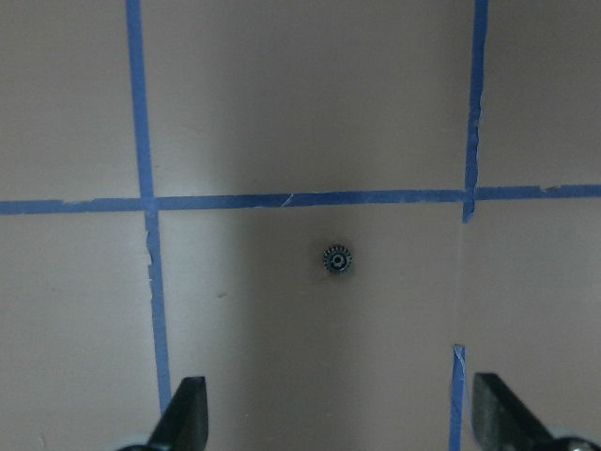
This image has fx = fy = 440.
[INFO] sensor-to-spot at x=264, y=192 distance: 0.327 m
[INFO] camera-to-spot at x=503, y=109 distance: 0.321 m
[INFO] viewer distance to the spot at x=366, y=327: 0.351 m
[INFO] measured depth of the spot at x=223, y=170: 0.323 m
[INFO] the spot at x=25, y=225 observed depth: 0.326 m
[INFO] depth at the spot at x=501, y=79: 0.317 m
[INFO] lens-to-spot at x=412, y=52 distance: 0.311 m
